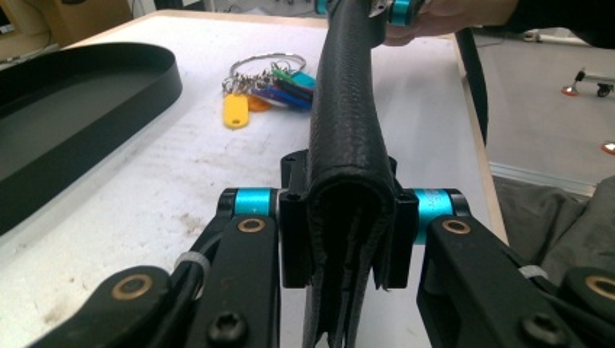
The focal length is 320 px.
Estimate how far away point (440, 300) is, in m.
0.072
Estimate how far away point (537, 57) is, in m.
2.104
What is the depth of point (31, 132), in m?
0.269
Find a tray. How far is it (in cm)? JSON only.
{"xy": [84, 94], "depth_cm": 32.0}
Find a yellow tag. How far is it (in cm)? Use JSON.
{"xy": [235, 100], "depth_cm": 29.1}
